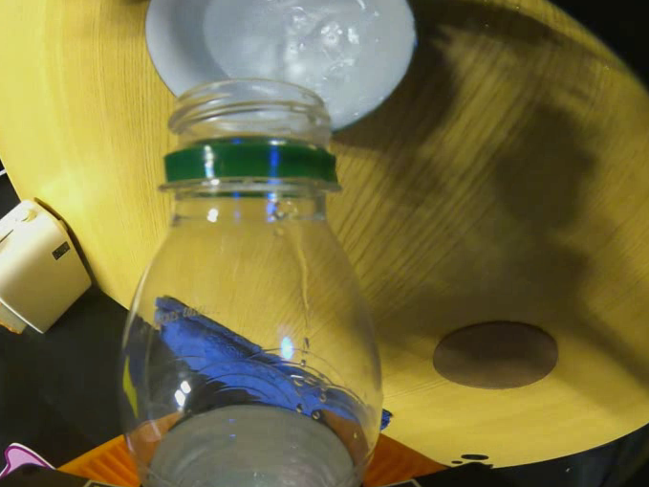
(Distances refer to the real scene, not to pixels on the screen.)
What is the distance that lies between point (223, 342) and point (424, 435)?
35.0 cm

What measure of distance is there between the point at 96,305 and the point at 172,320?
490mm

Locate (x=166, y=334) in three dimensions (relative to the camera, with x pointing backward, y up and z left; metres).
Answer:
(-0.058, -0.022, 0.034)

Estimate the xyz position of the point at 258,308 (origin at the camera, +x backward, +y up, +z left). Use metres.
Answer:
(-0.062, -0.016, 0.014)

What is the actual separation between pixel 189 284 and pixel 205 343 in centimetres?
1.5

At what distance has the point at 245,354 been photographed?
59 mm

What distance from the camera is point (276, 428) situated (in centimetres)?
5.6

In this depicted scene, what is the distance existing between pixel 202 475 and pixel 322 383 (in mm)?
39

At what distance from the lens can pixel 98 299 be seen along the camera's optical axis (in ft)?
1.325

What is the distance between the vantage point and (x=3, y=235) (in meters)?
0.243

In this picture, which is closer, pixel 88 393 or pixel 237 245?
pixel 237 245

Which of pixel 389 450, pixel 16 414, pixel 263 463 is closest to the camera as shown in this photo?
pixel 263 463

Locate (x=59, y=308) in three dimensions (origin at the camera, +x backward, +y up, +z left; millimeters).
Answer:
(-348, -110, 426)

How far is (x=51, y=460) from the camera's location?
0.581 feet

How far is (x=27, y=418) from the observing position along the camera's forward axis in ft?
0.686

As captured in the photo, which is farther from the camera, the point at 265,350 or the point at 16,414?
the point at 16,414

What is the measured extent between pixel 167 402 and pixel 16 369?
0.488 metres

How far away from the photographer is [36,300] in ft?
0.979

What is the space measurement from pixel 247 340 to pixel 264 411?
0.020 meters

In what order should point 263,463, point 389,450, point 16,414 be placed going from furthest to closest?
point 16,414
point 389,450
point 263,463

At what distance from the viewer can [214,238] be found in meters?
0.066

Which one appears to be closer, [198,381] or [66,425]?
[198,381]

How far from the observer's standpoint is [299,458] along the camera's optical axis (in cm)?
5.5
